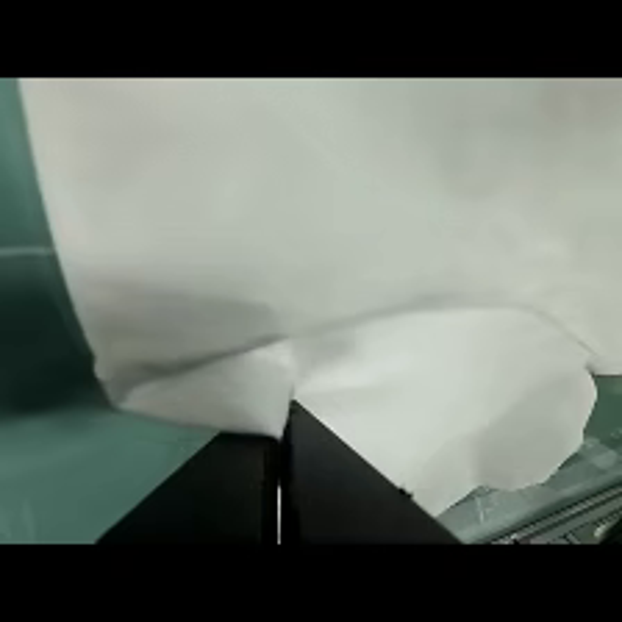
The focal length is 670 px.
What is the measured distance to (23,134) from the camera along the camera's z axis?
10.2cm

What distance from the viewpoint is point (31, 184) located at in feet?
0.350

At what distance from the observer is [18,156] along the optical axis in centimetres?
10.3

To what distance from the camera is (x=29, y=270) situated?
0.115 meters
